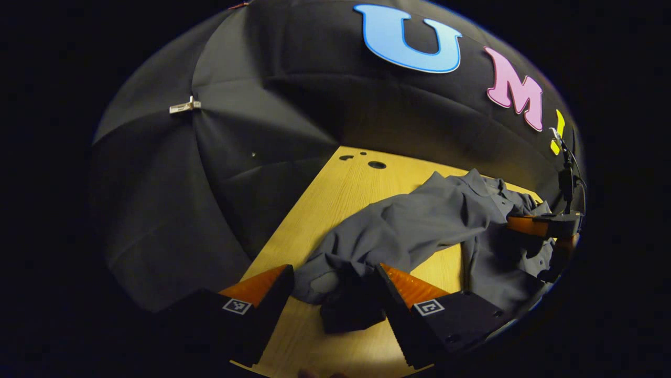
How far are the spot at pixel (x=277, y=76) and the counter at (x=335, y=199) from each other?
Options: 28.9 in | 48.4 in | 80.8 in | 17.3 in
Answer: 17.3 in
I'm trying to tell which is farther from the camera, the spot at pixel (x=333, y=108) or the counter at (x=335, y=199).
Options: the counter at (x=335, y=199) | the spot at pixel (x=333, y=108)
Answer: the spot at pixel (x=333, y=108)
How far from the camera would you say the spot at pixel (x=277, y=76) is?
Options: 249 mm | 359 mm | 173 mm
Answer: 359 mm
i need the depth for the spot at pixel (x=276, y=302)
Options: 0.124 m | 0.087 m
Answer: 0.087 m
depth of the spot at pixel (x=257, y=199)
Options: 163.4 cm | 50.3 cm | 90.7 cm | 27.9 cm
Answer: 50.3 cm
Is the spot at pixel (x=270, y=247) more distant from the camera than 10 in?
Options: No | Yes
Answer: No
